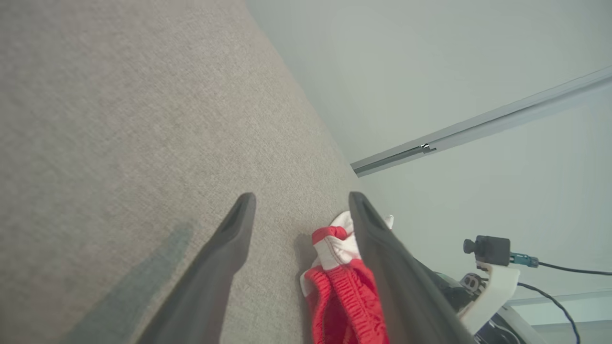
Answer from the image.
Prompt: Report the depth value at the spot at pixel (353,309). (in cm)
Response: 16.1 centimeters.

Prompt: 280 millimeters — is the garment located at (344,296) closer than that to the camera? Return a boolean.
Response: True

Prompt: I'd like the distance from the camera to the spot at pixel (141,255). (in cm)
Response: 10.3 centimeters.

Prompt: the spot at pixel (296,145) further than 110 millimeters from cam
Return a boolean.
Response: True

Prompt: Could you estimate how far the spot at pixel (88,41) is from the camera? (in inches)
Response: 4.5 inches.

